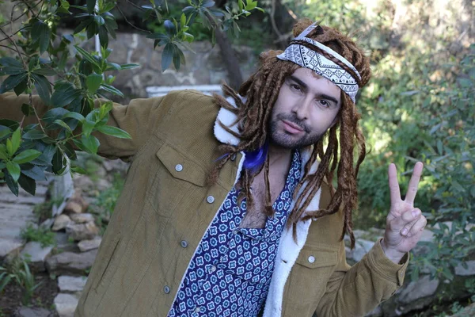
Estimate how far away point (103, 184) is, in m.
6.047
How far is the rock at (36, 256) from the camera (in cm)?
455.5
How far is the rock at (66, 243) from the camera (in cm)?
482.0
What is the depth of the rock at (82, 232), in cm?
487.9
